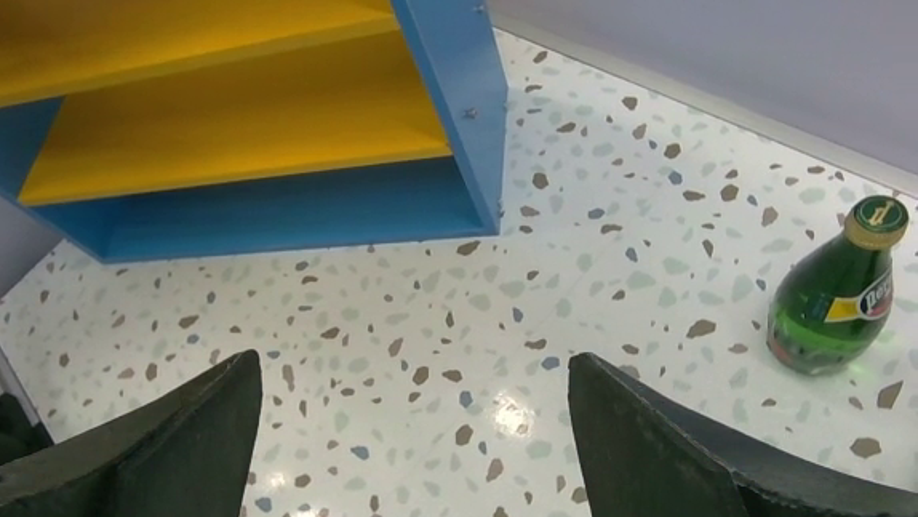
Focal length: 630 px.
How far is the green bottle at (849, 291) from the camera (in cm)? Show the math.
True size ≈ 6.5 cm
Edge pixels: (812, 253), (883, 325)
Size in the image = √((883 - 812)² + (325 - 253)²) = 101 px
Distance = focal length × true size / size in the image = 630 × 6.5 / 101 = 40.5 cm
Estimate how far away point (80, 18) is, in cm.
53.4
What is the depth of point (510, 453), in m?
0.53
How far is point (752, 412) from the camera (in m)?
0.49
